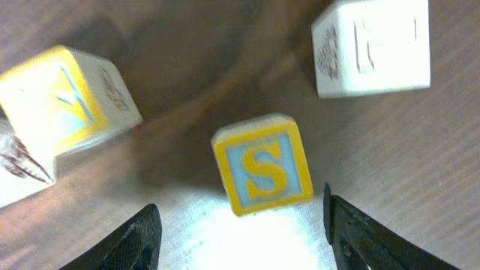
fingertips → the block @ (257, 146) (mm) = 33
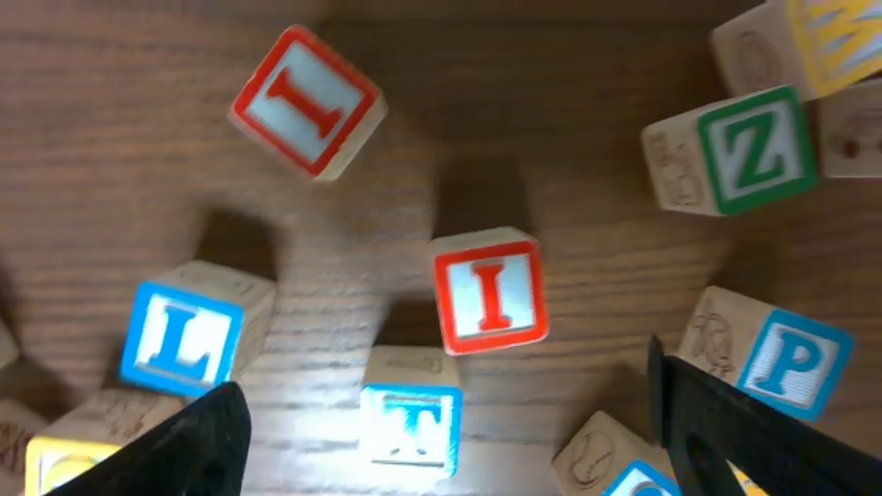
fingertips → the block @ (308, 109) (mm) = 82
